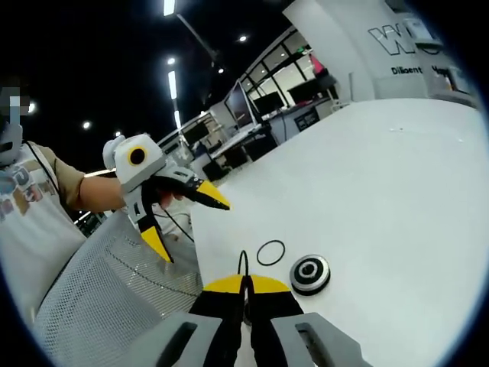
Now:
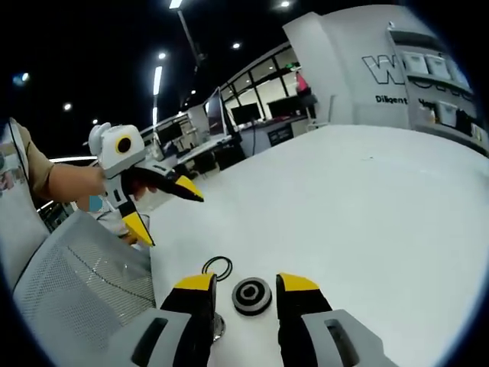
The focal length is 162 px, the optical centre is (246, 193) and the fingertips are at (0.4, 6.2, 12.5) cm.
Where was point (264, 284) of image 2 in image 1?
[323, 261]
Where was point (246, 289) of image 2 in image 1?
[304, 267]
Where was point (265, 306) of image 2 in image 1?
[325, 283]
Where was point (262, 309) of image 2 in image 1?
[321, 287]
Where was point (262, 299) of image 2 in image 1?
[321, 276]
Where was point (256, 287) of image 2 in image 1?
[315, 264]
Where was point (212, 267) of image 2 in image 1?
[264, 251]
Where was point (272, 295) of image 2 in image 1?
[330, 271]
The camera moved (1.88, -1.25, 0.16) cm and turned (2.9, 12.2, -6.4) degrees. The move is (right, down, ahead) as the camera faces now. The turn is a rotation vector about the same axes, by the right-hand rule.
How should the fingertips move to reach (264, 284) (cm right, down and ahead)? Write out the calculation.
In image 1: (323, 261)
Lens distortion: too large to triangulate
Estimated depth: about 15.1 cm
Right of the camera: about 1.9 cm
Down from the camera: about 9.6 cm
Offset = (right, down, depth) - fingertips = (1.9, 9.6, 15.1) - (0.4, 6.2, 12.5) = (1.5, 3.4, 2.6) cm
Between the fingers? no
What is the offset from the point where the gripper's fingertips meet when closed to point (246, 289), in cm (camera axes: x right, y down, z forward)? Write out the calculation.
In image 1: (304, 267)
Lens distortion: too large to triangulate
Estimated depth: about 15.1 cm
Right of the camera: about 0.0 cm
Down from the camera: about 10.2 cm
Offset = (right, down, depth) - fingertips = (0.0, 10.2, 15.1) - (0.4, 6.2, 12.5) = (-0.4, 4.0, 2.6) cm
Between the fingers? no
